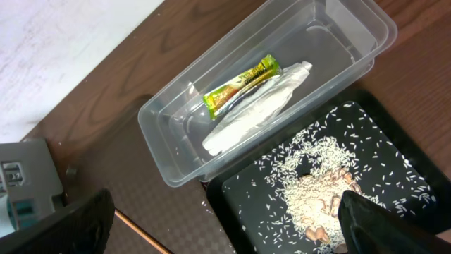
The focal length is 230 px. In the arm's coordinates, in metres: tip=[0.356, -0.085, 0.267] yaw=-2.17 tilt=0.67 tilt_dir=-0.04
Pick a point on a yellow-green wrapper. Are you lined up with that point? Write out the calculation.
Yellow-green wrapper: pixel (257, 74)
Going straight down, the gripper lands at: (293, 170)
Offset right in the image ≈ -0.047 m
Offset up in the image ≈ 0.147 m
Image right, in the arm's axes = (cos(yaw), sin(yaw)) = (cos(-2.17), sin(-2.17)) = (-0.564, -0.826)
Image up, in the arm's axes = (-sin(yaw), cos(yaw)) = (0.826, -0.564)
Move = offset right · image right + offset up · image up = -0.047 · (-0.564, -0.826) + 0.147 · (0.826, -0.564) = (0.148, -0.044) m
New position = tip + move = (0.356, -0.085) + (0.148, -0.044) = (0.504, -0.129) m
Distance to move = √(0.148² + (-0.044)²) = 0.154 m
Lined up (within 0.02 m)? 0.154 ≥ 0.02, so no
